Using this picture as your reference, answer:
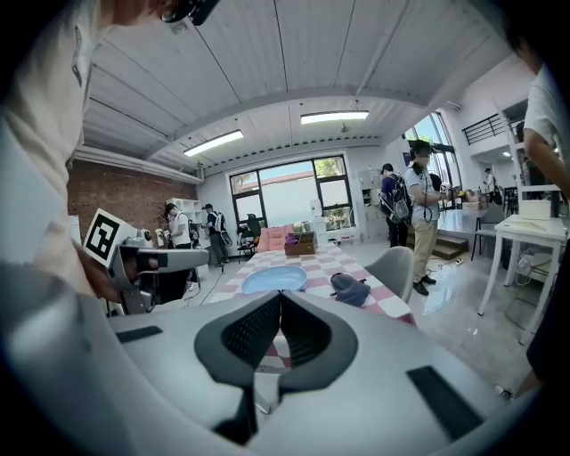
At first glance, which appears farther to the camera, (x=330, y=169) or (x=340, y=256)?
(x=330, y=169)

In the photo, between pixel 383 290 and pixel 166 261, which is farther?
pixel 383 290

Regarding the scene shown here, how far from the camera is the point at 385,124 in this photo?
2.420m

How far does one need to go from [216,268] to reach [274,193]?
2.690 m

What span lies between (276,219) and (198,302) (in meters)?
2.934

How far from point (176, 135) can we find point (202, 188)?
228.5 centimetres

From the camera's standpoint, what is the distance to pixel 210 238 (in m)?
3.416

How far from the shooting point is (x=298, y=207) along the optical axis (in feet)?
12.999

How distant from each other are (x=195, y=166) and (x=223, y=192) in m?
1.160

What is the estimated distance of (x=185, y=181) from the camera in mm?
3344

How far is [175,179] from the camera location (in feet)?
9.970

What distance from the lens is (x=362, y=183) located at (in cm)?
304.0

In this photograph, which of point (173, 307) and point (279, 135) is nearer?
point (173, 307)

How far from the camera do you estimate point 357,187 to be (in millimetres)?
3178

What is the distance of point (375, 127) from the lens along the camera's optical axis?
8.701 ft

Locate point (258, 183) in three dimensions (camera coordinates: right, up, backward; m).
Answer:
(-0.730, 1.284, -3.993)

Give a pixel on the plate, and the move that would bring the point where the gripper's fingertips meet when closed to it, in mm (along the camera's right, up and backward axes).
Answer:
(274, 280), offset (-25, -181, -427)

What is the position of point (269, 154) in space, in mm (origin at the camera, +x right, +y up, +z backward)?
(-368, 1980, -3522)
